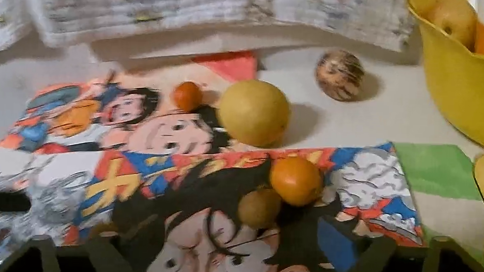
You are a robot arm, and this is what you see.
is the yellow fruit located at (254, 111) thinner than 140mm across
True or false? True
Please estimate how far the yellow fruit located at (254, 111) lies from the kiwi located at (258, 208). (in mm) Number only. 83
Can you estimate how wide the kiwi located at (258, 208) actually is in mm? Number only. 27
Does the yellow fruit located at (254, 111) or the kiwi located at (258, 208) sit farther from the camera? yellow fruit
